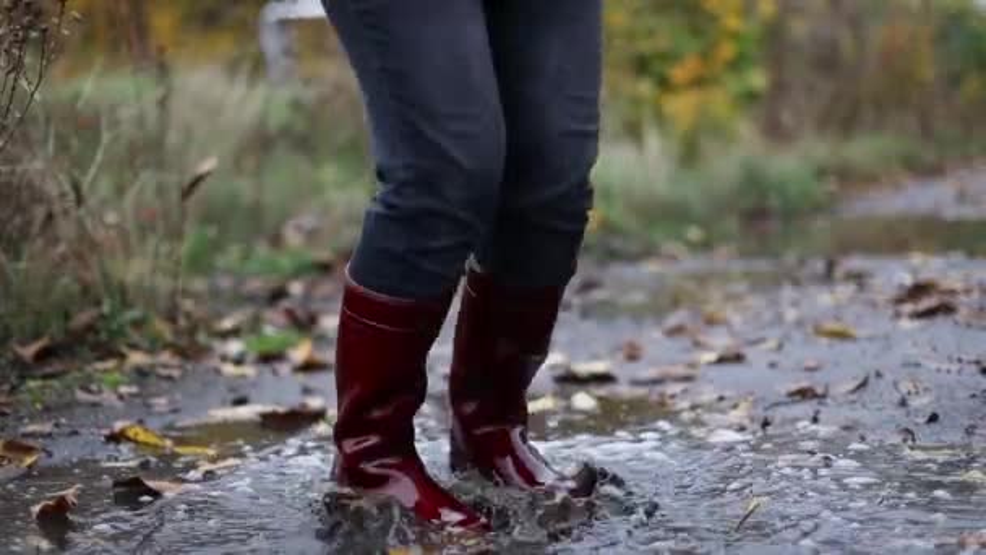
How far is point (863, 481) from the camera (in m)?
2.488
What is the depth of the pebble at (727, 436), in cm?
298.6
